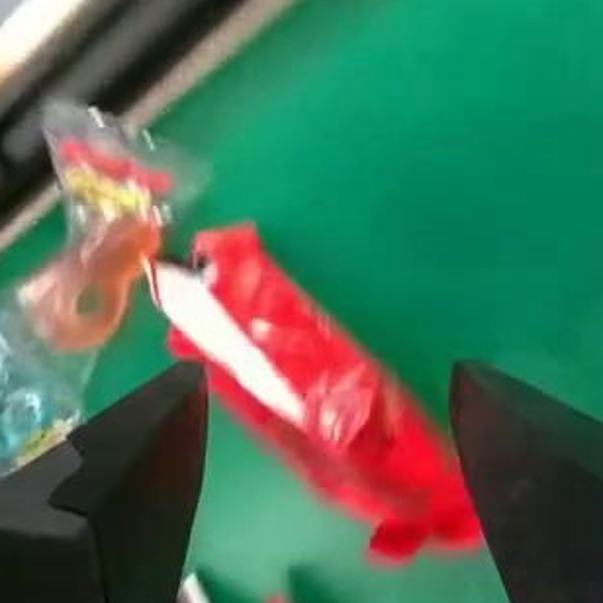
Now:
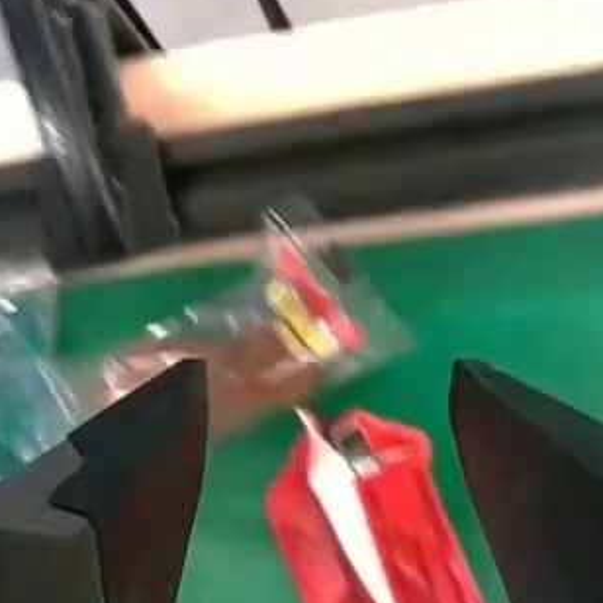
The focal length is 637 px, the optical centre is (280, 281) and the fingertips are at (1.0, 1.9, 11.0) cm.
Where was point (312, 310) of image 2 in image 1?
[116, 177]
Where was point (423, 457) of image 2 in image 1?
[255, 241]
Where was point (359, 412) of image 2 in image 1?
[200, 234]
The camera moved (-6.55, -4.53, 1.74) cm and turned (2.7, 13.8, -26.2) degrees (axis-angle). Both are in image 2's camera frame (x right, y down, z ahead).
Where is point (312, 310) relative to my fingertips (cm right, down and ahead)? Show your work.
Match in image 1: (116, 177)
Lens distortion: small
Without the rotation = (116, 177) rotated by (-2.7, -13.8, 26.2) degrees = (10, 97)
Disparity in x = 10 - 312 = -302 px
Pixels from centre = 10 - 280 = -270 px
Depth = (focal length * move right - pixels from centre * move ahead) / disparity = (637 * (-6.55) - (-270) * 1.74) / (-302) = (-4172.35 - (-469.8)) / (-302) = -3702.55 / (-302) = 12.3 cm
Right of the camera = (x - centre x) * depth / focal length = (312 - 280) * 12.3 / 637 = 0.6 cm
Down from the camera = (y - centre y) * depth / focal length = (310 - 281) * 12.3 / 637 = 0.6 cm
Offset = (right, down, depth) - fingertips = (0.6, 0.6, 12.3) - (1.0, 1.9, 11.0) = (-0.4, -1.3, 1.3) cm
Between the fingers? no
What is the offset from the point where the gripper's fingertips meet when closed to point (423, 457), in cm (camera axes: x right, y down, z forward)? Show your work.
Match in image 1: (255, 241)
Lens distortion: small
Without the rotation = (255, 241) rotated by (-2.7, -13.8, 26.2) degrees = (117, 227)
Disparity in x = 117 - 423 = -306 px
Pixels from centre = 117 - 280 = -163 px
Depth = (focal length * move right - pixels from centre * move ahead) / disparity = (637 * (-6.55) - (-163) * 1.74) / (-306) = (-4172.35 - (-283.62)) / (-306) = -3888.73 / (-306) = 12.7 cm
Right of the camera = (x - centre x) * depth / focal length = (423 - 280) * 12.7 / 637 = 2.9 cm
Down from the camera = (y - centre y) * depth / focal length = (457 - 281) * 12.7 / 637 = 3.5 cm
Offset = (right, down, depth) - fingertips = (2.9, 3.5, 12.7) - (1.0, 1.9, 11.0) = (1.9, 1.6, 1.7) cm
Between the fingers? no
